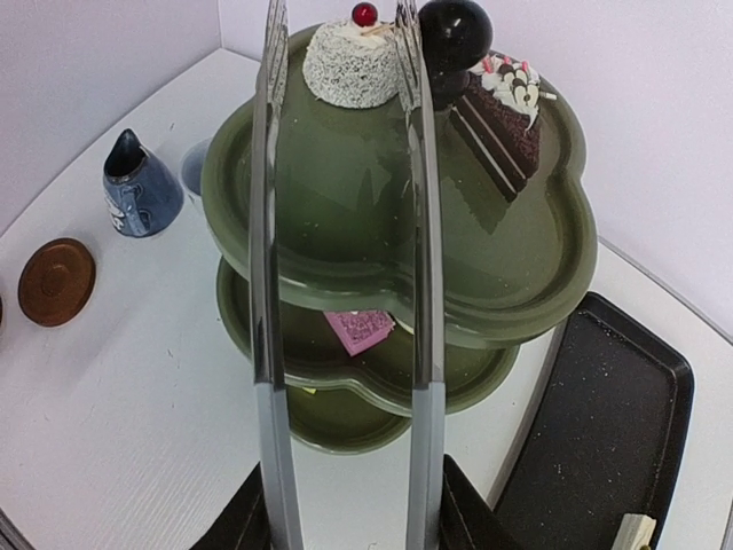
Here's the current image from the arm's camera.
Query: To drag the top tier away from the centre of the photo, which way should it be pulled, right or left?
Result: right
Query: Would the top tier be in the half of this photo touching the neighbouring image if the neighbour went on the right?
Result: yes
